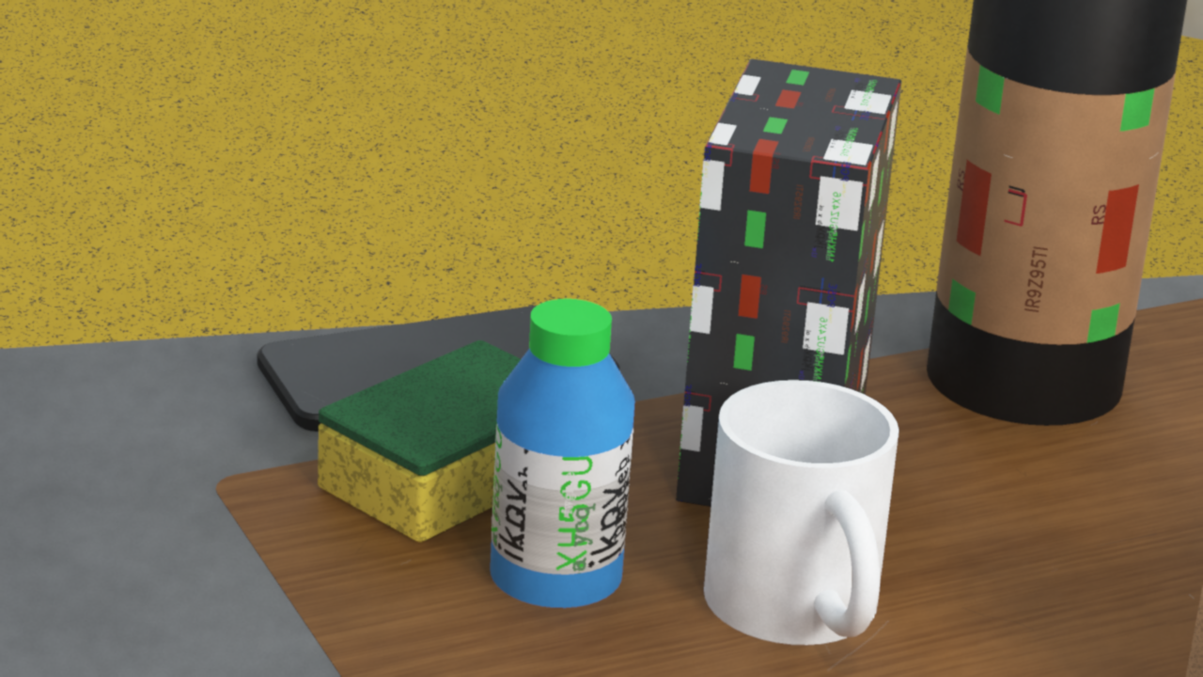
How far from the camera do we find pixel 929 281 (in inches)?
138.05

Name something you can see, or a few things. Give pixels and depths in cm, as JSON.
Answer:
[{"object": "bottle", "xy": [562, 462], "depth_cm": 100.8}, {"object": "box", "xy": [786, 244], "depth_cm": 105.0}]

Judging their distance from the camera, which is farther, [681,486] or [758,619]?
[681,486]

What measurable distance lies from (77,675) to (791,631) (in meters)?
0.263

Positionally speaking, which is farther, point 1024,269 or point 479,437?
point 1024,269

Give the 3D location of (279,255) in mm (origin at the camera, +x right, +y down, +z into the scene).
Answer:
(-409, -106, 3465)

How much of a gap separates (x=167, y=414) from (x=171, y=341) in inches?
2.61

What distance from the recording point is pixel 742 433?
1045 mm

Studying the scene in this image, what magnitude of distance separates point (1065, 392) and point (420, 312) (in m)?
2.204

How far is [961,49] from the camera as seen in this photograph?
13.979 ft

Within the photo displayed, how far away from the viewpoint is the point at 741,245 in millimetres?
1055

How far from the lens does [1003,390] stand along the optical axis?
3.885ft

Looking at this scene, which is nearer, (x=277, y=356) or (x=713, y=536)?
(x=713, y=536)

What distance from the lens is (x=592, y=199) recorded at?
3.673 meters

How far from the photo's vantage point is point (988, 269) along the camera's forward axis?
1.166 metres

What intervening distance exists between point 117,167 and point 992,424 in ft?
8.644

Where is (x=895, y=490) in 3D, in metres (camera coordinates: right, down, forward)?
(0.122, 0.063, 1.131)

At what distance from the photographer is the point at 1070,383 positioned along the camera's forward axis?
1.180 m
